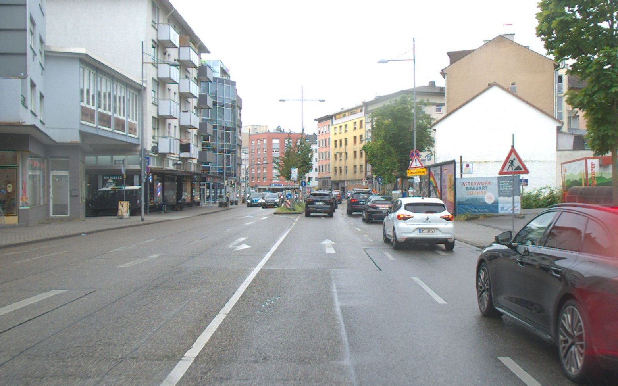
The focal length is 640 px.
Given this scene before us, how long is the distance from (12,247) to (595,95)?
1841 cm

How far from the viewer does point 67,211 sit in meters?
36.1

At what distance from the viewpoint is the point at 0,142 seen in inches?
1094

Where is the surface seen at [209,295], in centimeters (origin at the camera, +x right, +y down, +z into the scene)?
(-146, 144, 949)

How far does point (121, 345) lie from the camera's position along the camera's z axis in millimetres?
6526

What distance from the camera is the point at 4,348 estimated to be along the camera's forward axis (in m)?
6.37

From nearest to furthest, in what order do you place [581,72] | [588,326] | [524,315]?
[588,326] → [524,315] → [581,72]

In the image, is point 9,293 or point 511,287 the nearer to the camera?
point 511,287

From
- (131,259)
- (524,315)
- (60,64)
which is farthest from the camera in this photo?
(60,64)

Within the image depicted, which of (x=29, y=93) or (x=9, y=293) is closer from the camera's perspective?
(x=9, y=293)

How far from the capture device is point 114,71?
40.3m

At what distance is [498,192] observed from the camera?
31.9m

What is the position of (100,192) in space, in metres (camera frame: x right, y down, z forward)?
(-14.80, -0.03, 46.05)

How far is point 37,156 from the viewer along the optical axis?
1219 inches

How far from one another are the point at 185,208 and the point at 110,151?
35.5ft

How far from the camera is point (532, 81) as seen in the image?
201 feet

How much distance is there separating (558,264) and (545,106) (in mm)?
59426

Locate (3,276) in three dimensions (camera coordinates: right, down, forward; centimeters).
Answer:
(-597, 155, 1276)

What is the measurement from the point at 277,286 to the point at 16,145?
21.6 meters

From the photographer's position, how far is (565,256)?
581 cm

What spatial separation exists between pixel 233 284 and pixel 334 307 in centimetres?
250

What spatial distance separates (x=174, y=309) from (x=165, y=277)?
319 centimetres
